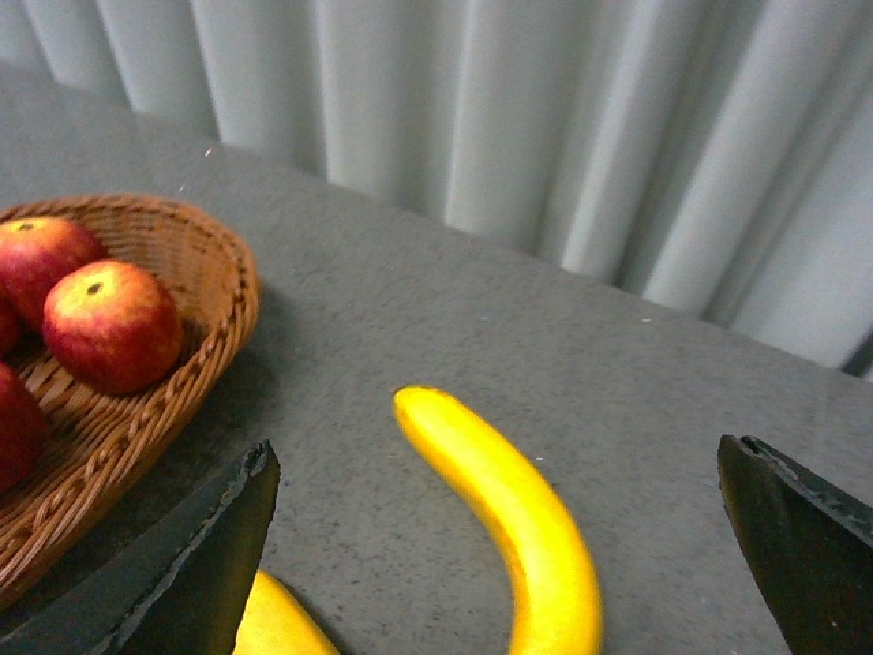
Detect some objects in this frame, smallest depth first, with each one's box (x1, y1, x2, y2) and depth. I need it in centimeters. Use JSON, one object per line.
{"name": "yellow banana", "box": [232, 570, 338, 655], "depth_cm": 22.1}
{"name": "yellow banana", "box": [394, 386, 603, 655], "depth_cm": 24.4}
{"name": "red apple", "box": [0, 363, 49, 493], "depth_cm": 28.4}
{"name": "red apple", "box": [42, 259, 183, 394], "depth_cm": 31.2}
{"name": "brown wicker basket", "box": [0, 195, 259, 609], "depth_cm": 31.5}
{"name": "red apple", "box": [0, 217, 108, 332], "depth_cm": 33.9}
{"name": "red apple", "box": [0, 284, 23, 358], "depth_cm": 34.6}

